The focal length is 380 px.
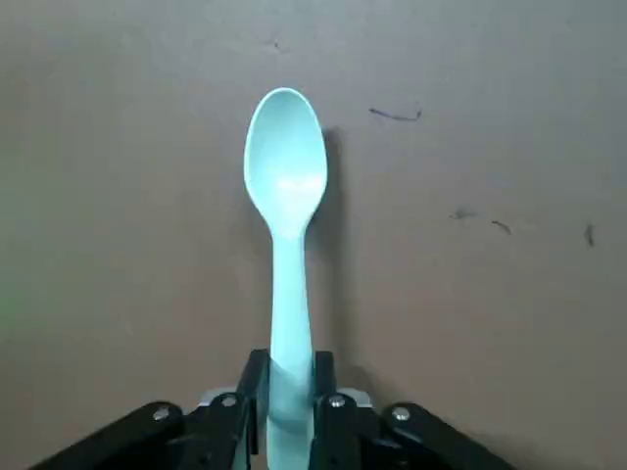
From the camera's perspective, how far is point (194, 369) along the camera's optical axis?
207mm

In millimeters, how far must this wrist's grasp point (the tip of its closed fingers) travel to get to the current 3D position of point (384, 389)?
43

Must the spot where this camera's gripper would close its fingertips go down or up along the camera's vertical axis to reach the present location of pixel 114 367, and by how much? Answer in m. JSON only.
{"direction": "down", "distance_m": 0.026}

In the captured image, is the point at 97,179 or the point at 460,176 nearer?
the point at 460,176

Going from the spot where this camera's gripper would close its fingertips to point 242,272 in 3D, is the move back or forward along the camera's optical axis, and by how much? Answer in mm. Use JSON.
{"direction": "forward", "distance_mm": 32}

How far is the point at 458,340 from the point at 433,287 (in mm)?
23

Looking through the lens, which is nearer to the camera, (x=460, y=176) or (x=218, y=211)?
(x=460, y=176)

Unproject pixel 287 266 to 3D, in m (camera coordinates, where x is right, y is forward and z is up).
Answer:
(-0.011, 0.147, -0.012)

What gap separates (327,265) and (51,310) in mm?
199

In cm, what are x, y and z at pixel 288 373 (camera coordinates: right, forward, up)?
(-0.9, 13.5, -4.9)

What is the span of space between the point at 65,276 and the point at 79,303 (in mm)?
20

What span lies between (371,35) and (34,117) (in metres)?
0.21

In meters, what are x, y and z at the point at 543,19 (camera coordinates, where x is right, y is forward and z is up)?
(0.078, 0.128, 0.074)

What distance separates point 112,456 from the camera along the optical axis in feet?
0.28

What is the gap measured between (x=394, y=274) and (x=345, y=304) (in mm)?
26

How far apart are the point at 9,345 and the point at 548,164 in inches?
13.69

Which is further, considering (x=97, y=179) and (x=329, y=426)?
(x=97, y=179)

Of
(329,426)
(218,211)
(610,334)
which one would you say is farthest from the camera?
(218,211)

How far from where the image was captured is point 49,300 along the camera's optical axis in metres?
0.25

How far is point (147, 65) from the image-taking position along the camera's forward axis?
0.19 metres

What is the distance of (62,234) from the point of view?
0.23m

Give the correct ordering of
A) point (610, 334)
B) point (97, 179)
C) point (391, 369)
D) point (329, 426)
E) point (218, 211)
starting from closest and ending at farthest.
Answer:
point (329, 426)
point (610, 334)
point (391, 369)
point (218, 211)
point (97, 179)

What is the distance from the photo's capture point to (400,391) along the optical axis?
0.16m

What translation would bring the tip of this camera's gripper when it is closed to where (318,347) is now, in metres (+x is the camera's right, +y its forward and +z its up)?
(0.010, 0.020, 0.003)

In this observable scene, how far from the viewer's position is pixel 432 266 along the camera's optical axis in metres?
0.15

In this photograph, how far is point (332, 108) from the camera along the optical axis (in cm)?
16.0

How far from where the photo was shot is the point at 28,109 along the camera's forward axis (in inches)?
9.10
